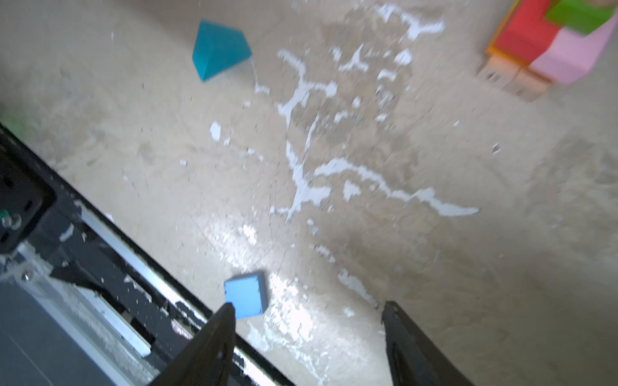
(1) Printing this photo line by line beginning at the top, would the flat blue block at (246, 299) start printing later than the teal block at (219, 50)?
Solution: Yes.
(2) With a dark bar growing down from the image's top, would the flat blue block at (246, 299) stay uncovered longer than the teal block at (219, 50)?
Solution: Yes.
